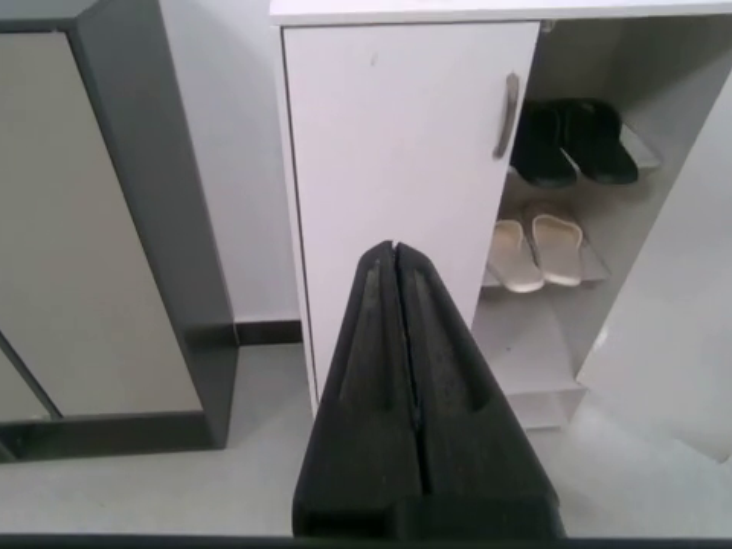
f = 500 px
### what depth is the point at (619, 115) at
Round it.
76 centimeters

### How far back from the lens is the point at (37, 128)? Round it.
51 centimeters

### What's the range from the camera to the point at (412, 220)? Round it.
63 centimeters

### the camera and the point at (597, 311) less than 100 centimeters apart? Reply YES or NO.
YES

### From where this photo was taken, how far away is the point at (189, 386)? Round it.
81 centimeters

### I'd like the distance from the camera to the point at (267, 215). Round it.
94 centimeters

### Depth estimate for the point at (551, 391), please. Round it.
89 centimeters

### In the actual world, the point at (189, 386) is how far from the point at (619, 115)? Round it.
81 centimeters

